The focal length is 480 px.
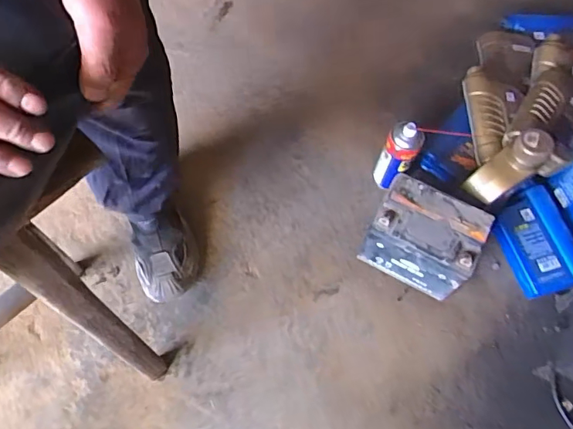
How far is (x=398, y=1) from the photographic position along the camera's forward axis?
151.3cm

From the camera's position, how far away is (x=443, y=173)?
999mm

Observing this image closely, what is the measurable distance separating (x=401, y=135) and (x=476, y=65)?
0.36 m

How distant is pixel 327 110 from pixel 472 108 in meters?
0.34

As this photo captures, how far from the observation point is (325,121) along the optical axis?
3.736 feet

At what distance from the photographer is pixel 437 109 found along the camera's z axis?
112.0 cm

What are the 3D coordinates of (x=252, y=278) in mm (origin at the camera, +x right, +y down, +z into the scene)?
(-65, 121, 922)

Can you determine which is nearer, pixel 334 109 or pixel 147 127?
pixel 147 127

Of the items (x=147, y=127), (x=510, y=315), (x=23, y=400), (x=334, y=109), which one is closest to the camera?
(x=147, y=127)

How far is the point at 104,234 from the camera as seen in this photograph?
941 millimetres

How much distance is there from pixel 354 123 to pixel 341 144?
7.2 centimetres

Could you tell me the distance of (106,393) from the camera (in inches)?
32.52

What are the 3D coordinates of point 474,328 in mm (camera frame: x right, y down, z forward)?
(366, 221, 937)

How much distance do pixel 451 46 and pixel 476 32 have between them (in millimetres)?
66

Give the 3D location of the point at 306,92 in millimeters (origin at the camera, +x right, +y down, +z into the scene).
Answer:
(48, -299, 1187)

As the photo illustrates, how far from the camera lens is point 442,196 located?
0.85m

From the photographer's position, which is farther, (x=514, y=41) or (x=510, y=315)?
(x=514, y=41)

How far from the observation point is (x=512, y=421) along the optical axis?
0.83 m

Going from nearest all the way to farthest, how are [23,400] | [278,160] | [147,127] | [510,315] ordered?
[147,127] < [23,400] < [510,315] < [278,160]

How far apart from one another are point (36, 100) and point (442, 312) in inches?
32.00

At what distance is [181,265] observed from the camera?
88.2cm

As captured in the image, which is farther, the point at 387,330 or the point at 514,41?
the point at 514,41

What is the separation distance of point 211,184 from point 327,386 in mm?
465
